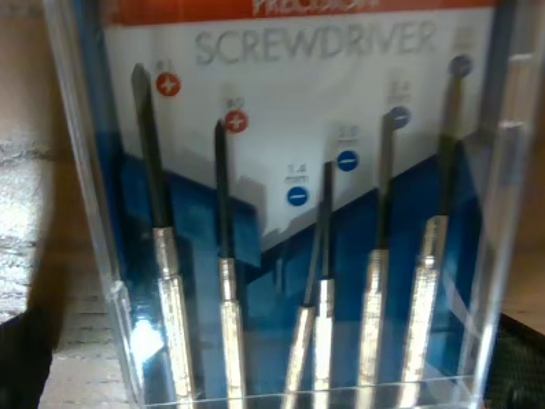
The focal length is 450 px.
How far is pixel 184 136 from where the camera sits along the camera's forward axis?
75 mm

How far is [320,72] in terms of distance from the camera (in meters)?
0.073

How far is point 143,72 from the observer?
7.1 cm

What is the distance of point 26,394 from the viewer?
0.089 metres

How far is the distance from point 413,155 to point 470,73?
0.055 ft

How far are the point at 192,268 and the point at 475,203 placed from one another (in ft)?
0.180

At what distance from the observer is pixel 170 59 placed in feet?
0.230

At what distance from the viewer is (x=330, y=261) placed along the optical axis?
8.5cm

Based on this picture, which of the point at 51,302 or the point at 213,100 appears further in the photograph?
the point at 51,302

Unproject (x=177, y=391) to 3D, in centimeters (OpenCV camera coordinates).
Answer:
(-2.0, 3.9, 9.3)

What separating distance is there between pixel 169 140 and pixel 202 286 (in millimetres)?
28

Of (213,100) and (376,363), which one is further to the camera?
(376,363)

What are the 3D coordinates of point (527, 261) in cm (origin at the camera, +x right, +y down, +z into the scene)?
(5.6, 1.2, 10.0)

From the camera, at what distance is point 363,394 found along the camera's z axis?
0.097m

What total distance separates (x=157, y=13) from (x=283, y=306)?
5.7 cm

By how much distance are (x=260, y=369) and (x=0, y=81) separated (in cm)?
7.4

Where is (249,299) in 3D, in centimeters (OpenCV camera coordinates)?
(-0.5, 1.8, 8.7)

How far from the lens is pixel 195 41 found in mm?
69

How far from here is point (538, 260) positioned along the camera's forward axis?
0.100m

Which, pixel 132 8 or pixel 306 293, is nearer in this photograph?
pixel 132 8

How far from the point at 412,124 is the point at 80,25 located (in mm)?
58
